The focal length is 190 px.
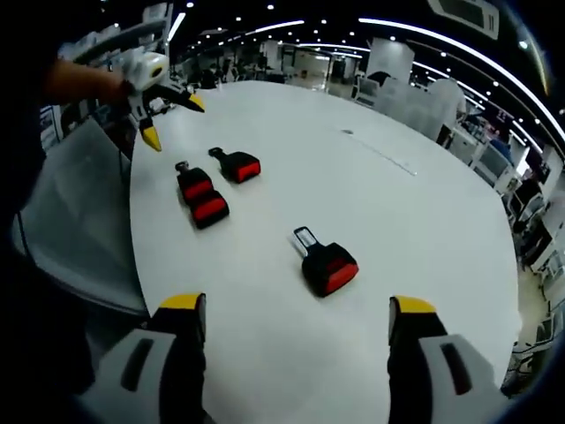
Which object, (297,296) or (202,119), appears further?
(202,119)

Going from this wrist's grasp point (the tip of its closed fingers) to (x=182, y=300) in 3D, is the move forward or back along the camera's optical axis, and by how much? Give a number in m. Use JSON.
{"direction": "back", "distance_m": 0.051}

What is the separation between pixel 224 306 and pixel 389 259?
21.4 centimetres

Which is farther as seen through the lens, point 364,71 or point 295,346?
point 364,71

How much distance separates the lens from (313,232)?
0.809 feet

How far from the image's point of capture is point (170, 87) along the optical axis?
0.241m

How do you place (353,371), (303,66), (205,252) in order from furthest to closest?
(303,66) > (205,252) > (353,371)

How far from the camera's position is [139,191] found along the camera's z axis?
11.05 inches

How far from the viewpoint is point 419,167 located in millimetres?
437

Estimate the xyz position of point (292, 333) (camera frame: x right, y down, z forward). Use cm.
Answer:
(0.4, 11.5, 15.8)

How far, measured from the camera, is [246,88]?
1.085 meters

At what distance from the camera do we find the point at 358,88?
2.293m

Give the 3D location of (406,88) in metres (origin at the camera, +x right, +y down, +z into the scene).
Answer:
(0.709, -0.767, 0.754)

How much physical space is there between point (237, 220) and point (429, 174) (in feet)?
1.716

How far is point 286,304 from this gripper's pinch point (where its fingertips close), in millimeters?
61

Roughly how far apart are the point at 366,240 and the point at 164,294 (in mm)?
269

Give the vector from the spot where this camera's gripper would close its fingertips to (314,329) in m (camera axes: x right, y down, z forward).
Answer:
(0.022, 0.052, 0.036)

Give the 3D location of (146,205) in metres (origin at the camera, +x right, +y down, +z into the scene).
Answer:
(-0.248, -0.019, 0.257)

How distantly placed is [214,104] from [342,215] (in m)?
0.822

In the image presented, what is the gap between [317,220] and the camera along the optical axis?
0.861 ft

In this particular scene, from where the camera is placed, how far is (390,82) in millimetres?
811

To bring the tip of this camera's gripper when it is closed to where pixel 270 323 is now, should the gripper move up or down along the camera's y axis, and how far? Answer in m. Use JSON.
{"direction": "down", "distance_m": 0.045}

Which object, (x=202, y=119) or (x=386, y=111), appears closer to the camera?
(x=202, y=119)

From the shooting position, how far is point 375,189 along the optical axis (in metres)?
0.327

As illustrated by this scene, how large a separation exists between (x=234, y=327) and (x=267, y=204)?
0.177 m

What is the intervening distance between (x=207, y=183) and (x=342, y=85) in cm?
544.3

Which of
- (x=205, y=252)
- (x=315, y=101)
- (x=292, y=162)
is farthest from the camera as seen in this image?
(x=315, y=101)
